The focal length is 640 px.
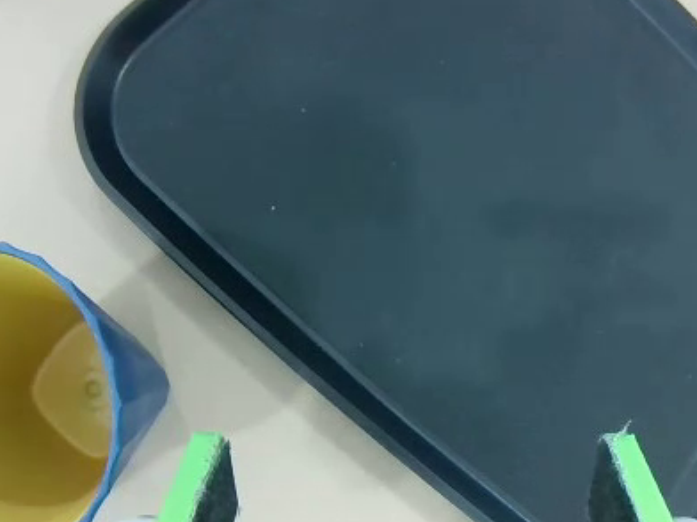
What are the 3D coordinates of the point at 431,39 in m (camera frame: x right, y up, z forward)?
(0.036, 0.102, 0.283)

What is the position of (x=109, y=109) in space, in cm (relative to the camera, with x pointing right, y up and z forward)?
(-10.4, 6.5, 26.0)

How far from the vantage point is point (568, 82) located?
288 mm

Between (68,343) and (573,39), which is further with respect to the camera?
(573,39)

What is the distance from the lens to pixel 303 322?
0.846 feet

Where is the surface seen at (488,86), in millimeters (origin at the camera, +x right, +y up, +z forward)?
(62, 81, 282)

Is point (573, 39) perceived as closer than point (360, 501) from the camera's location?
No

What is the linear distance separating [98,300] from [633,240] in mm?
239

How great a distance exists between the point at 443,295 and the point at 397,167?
5.8 cm

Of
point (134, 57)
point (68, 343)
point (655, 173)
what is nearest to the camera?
point (68, 343)

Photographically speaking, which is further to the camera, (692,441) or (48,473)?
(692,441)

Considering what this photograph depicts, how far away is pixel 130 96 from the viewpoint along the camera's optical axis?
0.26 meters

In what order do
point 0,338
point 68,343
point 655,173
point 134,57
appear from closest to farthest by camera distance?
point 0,338 < point 68,343 < point 134,57 < point 655,173

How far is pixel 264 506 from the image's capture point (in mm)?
249

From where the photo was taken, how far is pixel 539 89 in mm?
285

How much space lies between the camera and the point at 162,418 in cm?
25.0

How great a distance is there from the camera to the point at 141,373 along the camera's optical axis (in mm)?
188

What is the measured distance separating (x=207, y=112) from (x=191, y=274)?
7.2 cm

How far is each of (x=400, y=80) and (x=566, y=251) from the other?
4.17 inches

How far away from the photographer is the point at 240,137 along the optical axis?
0.27 metres

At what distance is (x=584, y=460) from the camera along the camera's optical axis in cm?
26.3

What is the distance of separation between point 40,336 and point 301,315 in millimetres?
104
